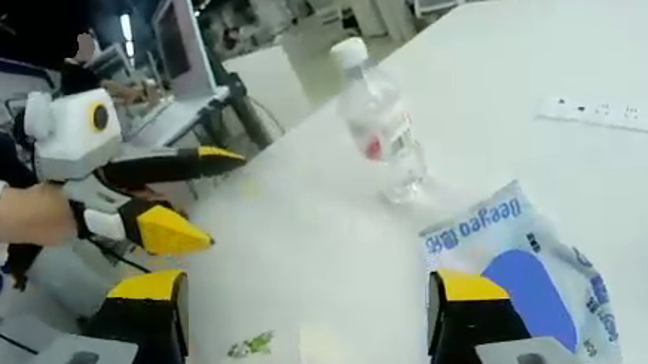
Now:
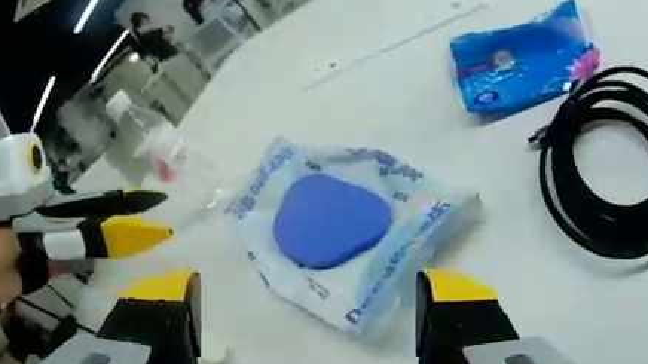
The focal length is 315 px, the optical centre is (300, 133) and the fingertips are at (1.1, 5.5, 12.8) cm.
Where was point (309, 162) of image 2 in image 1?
[532, 235]
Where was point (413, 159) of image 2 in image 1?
[618, 314]
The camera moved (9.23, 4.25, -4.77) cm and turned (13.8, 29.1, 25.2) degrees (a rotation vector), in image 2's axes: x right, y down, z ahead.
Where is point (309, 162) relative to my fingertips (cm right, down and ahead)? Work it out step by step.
Same point in image 1: (532, 235)
Lens distortion: too large to triangulate
Depth by eye ≈ 28.8 cm
Right of the camera = (x − centre x) × depth ÷ focal length = (309 − 300) × 28.8 ÷ 315 = 0.8 cm
Down from the camera = (y − centre y) × depth ÷ focal length = (162 − 133) × 28.8 ÷ 315 = 2.7 cm
Offset = (right, down, depth) − fingertips = (0.8, 2.7, 28.8) − (1.1, 5.5, 12.8) = (-0.3, -2.8, 16.0) cm
Is that point where the fingertips would close? no
